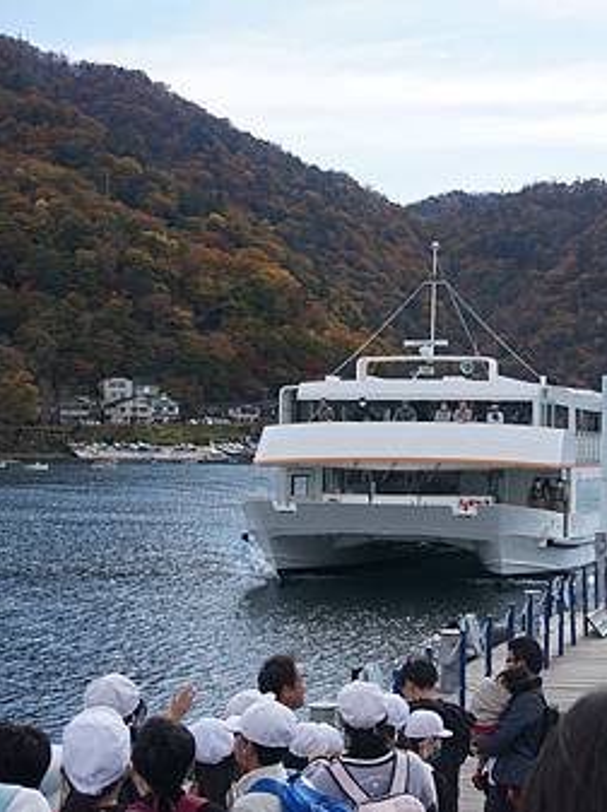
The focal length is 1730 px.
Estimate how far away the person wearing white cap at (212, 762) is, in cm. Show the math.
Opposite edges: (214, 717), (219, 808)
True size ≈ 33.6 cm
Apparent size = sqrt((219 - 214)^2 + (808 - 717)^2) = 91 px
Distance from the camera = focal length * true size / apparent size = 1730 * 33.6 / 91 = 638.8 cm
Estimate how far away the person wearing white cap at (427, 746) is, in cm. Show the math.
Opposite edges: (415, 709), (434, 780)
True size ≈ 33.7 cm
Apparent size = sqrt((434 - 415)^2 + (780 - 709)^2) = 73 px
Distance from the camera = focal length * true size / apparent size = 1730 * 33.7 / 73 = 798.6 cm
